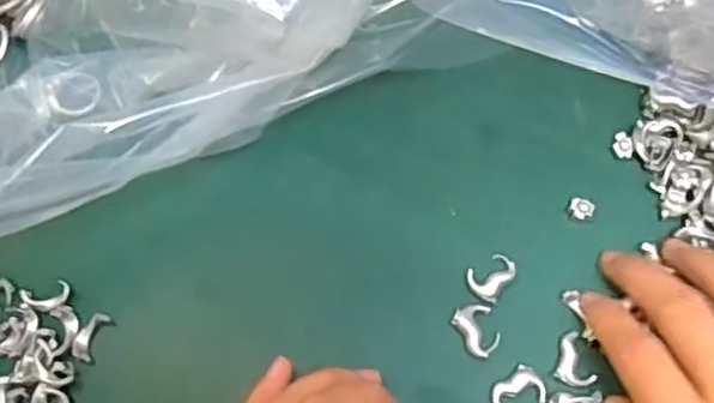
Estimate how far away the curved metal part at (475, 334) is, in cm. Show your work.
Endpoints: (467, 305), (486, 358)
Real span ≈ 2.1 cm
Span in pixels = √((486 − 467)² + (358 − 305)²) = 56 px
Focal length ≈ 750 px
Distance = focal length × real span ÷ span in pixels = 750 × 2.1 ÷ 56 = 28.1 cm
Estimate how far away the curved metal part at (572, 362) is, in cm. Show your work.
Endpoints: (575, 331), (575, 387)
Real span ≈ 2.1 cm
Span in pixels = 387 − 331 = 56 px
Distance = focal length × real span ÷ span in pixels = 750 × 2.1 ÷ 56 = 28.1 cm
